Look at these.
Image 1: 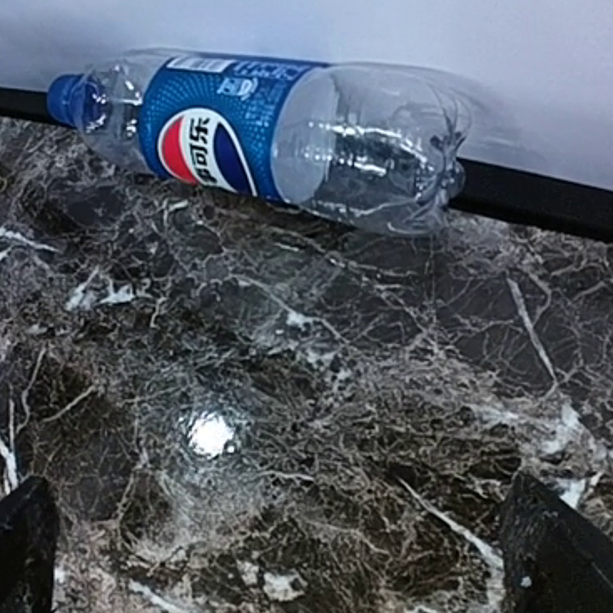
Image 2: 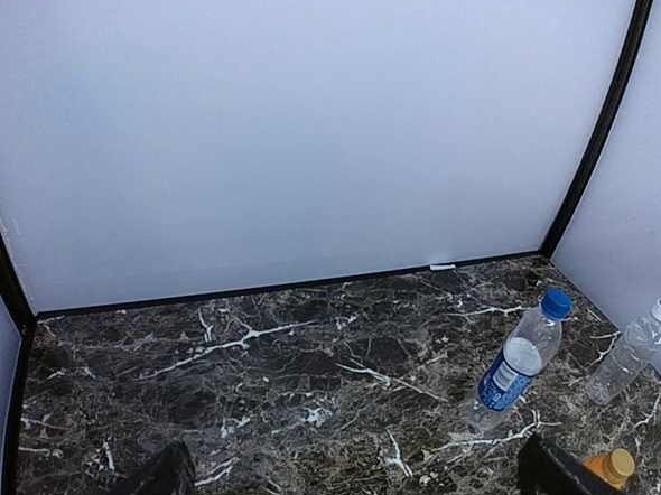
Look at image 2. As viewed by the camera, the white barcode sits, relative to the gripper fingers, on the right.
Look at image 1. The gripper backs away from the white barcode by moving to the right.
